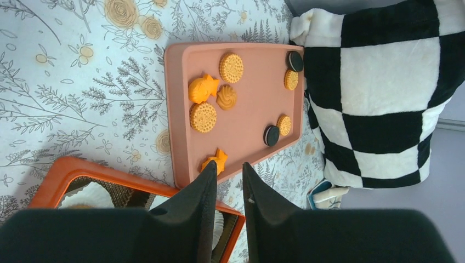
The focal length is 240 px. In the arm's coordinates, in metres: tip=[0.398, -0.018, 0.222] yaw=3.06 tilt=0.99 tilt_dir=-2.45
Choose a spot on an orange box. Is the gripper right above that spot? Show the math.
Orange box: at (70, 168)
Where the gripper would land: (105, 120)
Gap right in the image ~ -0.051 m
Gap up in the image ~ -0.036 m
Image right, in the arm's axes = (cos(yaw), sin(yaw)) = (cos(3.06), sin(3.06)) = (-0.997, 0.082)
Image up, in the arm's axes = (-sin(yaw), cos(yaw)) = (-0.082, -0.997)
Move = gap right * image right + gap up * image up = -0.051 * (-0.997, 0.082) + (-0.036) * (-0.082, -0.997) = (0.054, 0.032) m
Goal = tip + move = (0.398, -0.018) + (0.054, 0.032) = (0.452, 0.014) m
Length of the move = sqrt(0.054**2 + 0.032**2) = 0.063 m
Lined up (within 0.02 m)? 0.063 >= 0.02, so no
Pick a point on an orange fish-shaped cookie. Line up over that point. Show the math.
Orange fish-shaped cookie: at (204, 85)
Where the gripper would land: (105, 120)
Gap right in the image ~ 0.128 m
Gap up in the image ~ 0.041 m
Image right, in the arm's axes = (cos(yaw), sin(yaw)) = (cos(3.06), sin(3.06)) = (-0.997, 0.082)
Image up, in the arm's axes = (-sin(yaw), cos(yaw)) = (-0.082, -0.997)
Move = gap right * image right + gap up * image up = 0.128 * (-0.997, 0.082) + 0.041 * (-0.082, -0.997) = (-0.131, -0.030) m
Goal = tip + move = (0.398, -0.018) + (-0.131, -0.030) = (0.267, -0.048) m
Length of the move = sqrt((-0.131)**2 + (-0.030)**2) = 0.134 m
Lined up to begin with (within 0.02 m)? 0.134 >= 0.02, so no
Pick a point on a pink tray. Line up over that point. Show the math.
Pink tray: at (267, 101)
Where the gripper would land: (105, 120)
Gap right in the image ~ 0.312 m
Gap up in the image ~ 0.002 m
Image right, in the arm's axes = (cos(yaw), sin(yaw)) = (cos(3.06), sin(3.06)) = (-0.997, 0.082)
Image up, in the arm's axes = (-sin(yaw), cos(yaw)) = (-0.082, -0.997)
Move = gap right * image right + gap up * image up = 0.312 * (-0.997, 0.082) + 0.002 * (-0.082, -0.997) = (-0.311, 0.024) m
Goal = tip + move = (0.398, -0.018) + (-0.311, 0.024) = (0.087, 0.006) m
Length of the move = sqrt((-0.311)**2 + 0.024**2) = 0.312 m
Lined up to begin with (within 0.02 m)? 0.312 >= 0.02, so no
